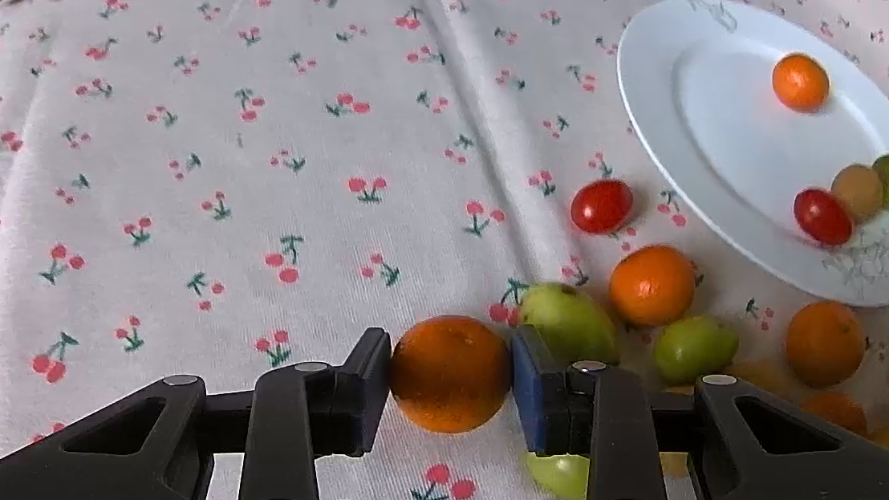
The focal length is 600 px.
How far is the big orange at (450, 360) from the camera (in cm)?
15.0
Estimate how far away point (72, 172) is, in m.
0.200
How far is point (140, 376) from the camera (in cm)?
16.0
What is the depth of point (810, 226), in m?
0.226
